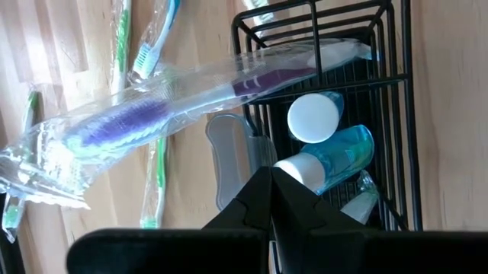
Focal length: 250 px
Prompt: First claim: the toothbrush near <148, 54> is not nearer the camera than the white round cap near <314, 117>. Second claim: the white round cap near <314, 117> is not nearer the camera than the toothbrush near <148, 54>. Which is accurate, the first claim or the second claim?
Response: the first claim

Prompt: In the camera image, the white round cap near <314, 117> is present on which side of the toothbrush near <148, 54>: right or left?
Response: right

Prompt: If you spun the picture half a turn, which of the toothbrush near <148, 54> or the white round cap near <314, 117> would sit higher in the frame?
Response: the white round cap

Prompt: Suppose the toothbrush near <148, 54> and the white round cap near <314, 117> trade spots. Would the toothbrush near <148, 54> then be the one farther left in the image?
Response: no

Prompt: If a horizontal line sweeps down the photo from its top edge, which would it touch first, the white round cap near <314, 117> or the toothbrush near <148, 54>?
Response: the toothbrush

